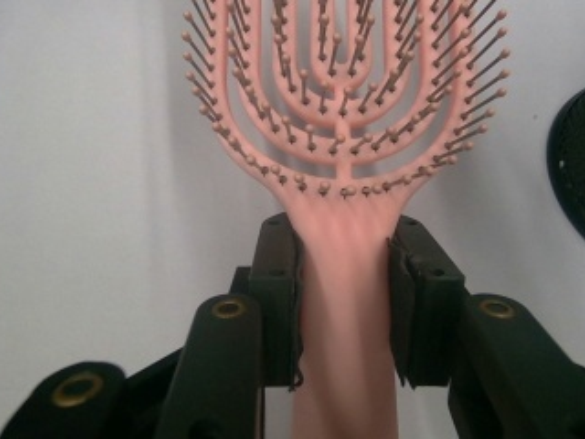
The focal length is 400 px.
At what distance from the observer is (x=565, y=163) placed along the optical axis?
142 millimetres

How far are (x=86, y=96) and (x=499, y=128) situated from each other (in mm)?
160

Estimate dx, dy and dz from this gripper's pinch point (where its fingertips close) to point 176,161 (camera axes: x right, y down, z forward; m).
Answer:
(-0.055, -0.027, 0.034)

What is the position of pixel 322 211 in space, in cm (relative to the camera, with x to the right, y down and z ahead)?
(0.7, -0.2, 8.8)

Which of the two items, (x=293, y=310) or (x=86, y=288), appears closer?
(x=293, y=310)

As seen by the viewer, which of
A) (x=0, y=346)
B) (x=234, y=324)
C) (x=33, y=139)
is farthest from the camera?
(x=33, y=139)

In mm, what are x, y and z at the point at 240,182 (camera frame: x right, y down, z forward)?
(-19, -14, 145)

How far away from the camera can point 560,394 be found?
1.93 inches

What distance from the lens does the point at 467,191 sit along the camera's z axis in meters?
0.145

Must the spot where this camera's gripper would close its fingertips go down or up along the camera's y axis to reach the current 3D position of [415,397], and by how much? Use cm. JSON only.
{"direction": "down", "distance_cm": 4.8}

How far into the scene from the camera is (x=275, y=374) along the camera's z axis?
7.4 centimetres

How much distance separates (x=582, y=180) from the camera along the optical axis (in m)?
0.137

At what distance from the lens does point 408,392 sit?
120mm

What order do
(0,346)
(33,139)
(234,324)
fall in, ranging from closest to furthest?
(234,324) → (0,346) → (33,139)

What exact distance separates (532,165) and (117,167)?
0.155m

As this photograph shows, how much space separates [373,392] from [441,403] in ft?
0.168

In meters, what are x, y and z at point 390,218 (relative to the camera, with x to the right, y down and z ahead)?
(0.022, 0.000, 0.089)

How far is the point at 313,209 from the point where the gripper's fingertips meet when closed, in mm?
27

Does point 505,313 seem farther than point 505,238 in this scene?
No

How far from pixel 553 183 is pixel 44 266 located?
0.183 m

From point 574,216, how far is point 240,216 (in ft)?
0.396

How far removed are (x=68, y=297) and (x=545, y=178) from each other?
0.573 feet

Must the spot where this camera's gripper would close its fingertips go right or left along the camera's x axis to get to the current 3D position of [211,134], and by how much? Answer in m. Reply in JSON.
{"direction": "left", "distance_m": 0.043}

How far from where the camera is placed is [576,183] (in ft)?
0.454

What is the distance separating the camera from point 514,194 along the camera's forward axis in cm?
14.5

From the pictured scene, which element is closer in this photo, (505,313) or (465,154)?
(505,313)

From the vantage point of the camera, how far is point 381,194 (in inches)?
3.48
